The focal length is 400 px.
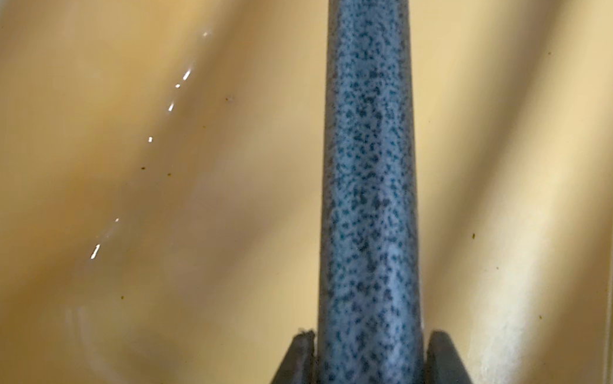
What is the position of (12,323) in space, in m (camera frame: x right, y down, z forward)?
(-0.093, 0.038, 0.151)

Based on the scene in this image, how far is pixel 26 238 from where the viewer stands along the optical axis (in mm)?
146

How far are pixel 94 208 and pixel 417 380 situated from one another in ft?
0.46

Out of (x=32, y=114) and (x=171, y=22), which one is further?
(x=171, y=22)

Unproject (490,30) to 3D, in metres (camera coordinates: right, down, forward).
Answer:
(0.079, -0.064, 0.152)

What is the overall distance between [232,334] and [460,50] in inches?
5.68

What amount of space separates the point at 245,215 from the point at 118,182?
0.05m

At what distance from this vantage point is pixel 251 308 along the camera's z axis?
0.563 ft

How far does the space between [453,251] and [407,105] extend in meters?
0.10

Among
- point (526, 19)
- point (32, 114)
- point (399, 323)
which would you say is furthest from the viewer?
point (526, 19)

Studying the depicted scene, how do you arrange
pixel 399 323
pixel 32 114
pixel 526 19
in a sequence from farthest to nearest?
pixel 526 19, pixel 32 114, pixel 399 323

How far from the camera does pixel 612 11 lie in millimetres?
142

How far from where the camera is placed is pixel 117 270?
17.4cm

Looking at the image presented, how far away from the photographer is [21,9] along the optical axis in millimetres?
113

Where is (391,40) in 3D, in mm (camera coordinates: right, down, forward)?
(18, -30, 79)

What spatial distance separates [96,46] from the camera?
135mm

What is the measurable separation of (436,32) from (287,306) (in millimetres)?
124

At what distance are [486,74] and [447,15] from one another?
2.9 centimetres

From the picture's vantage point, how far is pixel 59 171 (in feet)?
0.48

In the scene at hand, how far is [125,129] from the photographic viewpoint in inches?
6.34

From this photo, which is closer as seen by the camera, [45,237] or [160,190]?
[45,237]

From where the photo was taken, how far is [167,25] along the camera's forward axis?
0.15m
